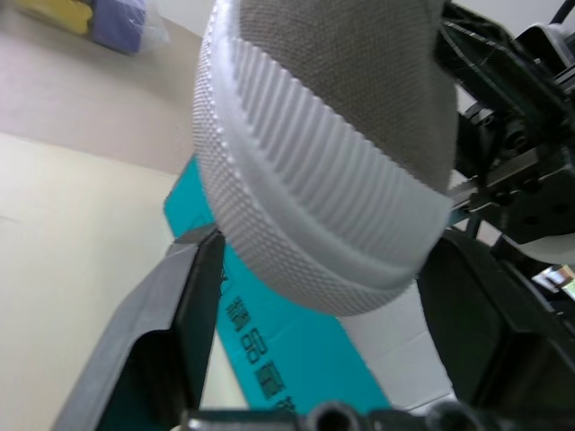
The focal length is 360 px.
nearer of point <39, 79> and point <356, 211>: Point <356, 211>
camera depth of point <269, 270>: 7.0 cm
lens-to-point <502, 356> distance: 6.4 cm
which nearer point <305, 171> or point <75, 276>: Point <305, 171>
camera-to-point <238, 126> distance: 6.3 cm
distance between point <502, 356> and point <238, 126>: 6.4 cm
